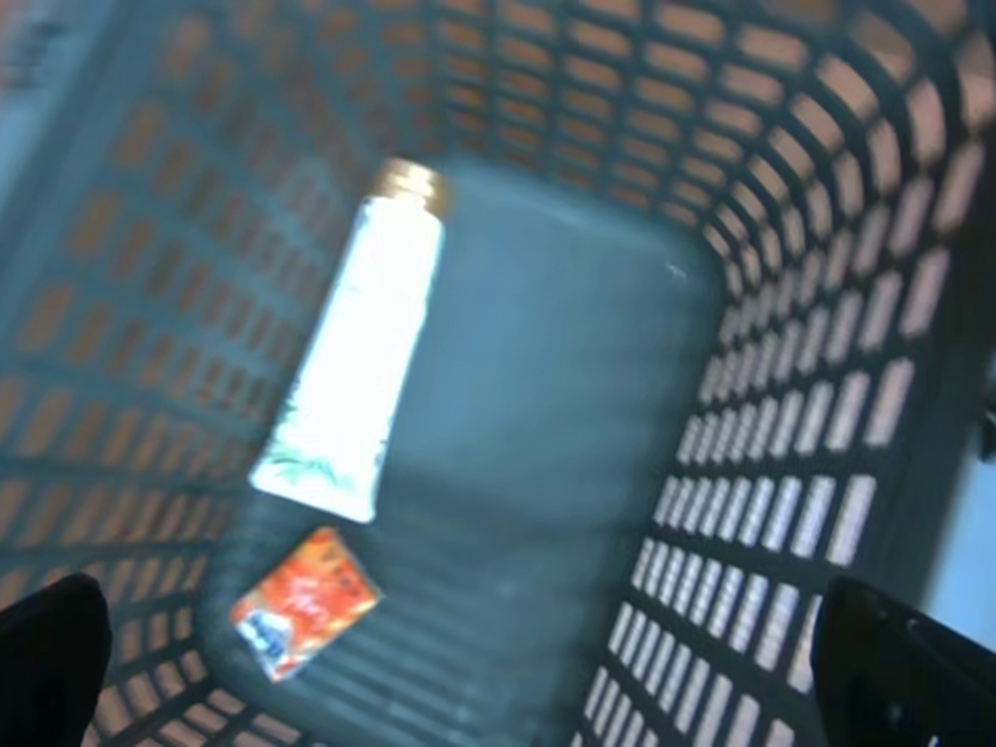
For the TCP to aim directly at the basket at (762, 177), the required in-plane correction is 15 centimetres right and 2 centimetres up.
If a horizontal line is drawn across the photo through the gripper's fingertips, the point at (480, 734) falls below it.
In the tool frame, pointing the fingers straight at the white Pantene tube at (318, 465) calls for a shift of 8 centimetres left and 15 centimetres down.
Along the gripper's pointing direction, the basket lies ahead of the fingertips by 25 centimetres.
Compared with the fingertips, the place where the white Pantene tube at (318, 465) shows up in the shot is higher.
